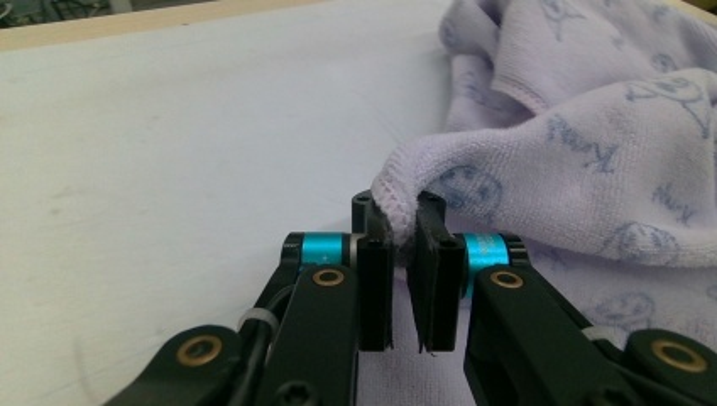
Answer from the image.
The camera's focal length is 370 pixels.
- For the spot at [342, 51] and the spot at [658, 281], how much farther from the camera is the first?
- Around 125 millimetres.
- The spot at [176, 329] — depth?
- Around 120 millimetres.
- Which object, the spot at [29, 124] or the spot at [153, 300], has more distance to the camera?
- The spot at [29, 124].
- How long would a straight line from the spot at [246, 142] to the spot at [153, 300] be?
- Around 83 millimetres.
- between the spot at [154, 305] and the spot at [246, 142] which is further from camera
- The spot at [246, 142].
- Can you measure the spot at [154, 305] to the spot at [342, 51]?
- Around 183 millimetres.
